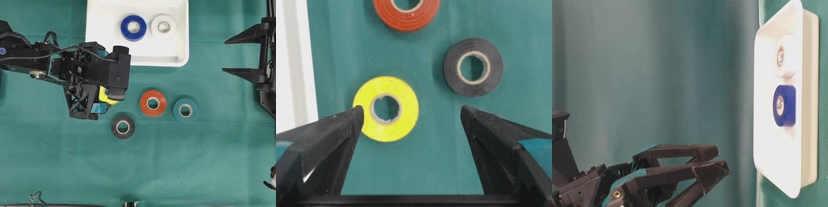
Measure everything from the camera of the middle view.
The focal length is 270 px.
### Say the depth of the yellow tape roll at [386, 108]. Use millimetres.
Close to 332 millimetres.

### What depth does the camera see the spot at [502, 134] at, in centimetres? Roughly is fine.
Estimated at 11 centimetres.

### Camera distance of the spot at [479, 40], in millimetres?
It's 309 millimetres away.

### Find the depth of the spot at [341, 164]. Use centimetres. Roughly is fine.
Approximately 13 centimetres.

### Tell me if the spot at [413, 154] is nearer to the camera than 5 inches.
no

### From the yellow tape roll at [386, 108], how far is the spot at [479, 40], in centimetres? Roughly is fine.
It's about 13 centimetres.

